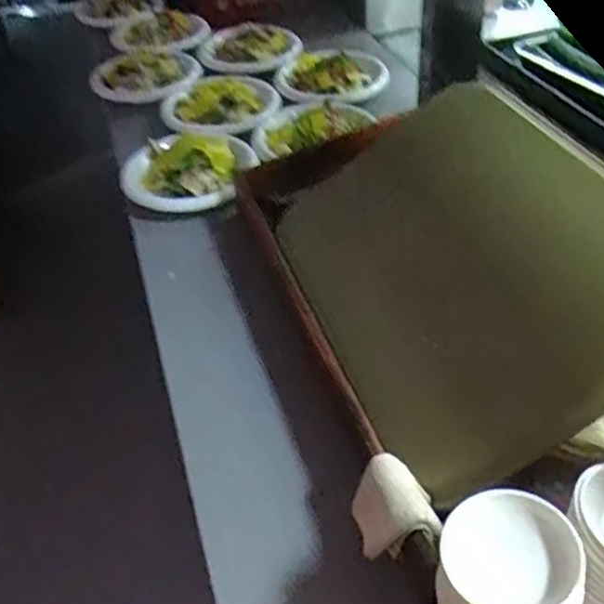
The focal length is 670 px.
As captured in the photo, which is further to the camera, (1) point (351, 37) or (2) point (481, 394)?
(1) point (351, 37)

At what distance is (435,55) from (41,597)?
2.893ft

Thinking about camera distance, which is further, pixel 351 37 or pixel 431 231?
pixel 351 37

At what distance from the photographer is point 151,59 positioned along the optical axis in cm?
129.8

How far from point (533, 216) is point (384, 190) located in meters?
0.20

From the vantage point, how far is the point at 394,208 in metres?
0.93

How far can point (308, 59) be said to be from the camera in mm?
1273

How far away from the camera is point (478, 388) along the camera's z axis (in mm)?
915

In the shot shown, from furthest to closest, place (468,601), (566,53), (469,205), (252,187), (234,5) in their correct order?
1. (234,5)
2. (566,53)
3. (252,187)
4. (469,205)
5. (468,601)

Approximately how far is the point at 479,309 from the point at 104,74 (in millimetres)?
931

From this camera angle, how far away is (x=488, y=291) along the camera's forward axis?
2.946 ft

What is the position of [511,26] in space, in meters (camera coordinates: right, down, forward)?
(0.480, -0.631, 1.534)

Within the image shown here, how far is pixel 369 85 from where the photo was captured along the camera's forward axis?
3.939 feet

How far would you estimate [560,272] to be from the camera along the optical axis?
86.4cm

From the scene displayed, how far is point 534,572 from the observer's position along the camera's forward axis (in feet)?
1.46

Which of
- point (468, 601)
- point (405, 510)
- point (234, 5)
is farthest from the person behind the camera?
point (234, 5)

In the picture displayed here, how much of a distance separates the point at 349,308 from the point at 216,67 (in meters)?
0.68

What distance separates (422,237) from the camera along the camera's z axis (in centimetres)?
92.1

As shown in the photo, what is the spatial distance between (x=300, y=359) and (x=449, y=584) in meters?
0.40

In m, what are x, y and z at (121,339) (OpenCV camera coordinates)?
(-0.342, 0.071, 1.270)

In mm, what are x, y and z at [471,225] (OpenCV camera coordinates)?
(227, -103, 899)

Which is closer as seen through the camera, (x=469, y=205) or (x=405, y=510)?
(x=405, y=510)

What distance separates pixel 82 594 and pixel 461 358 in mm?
573
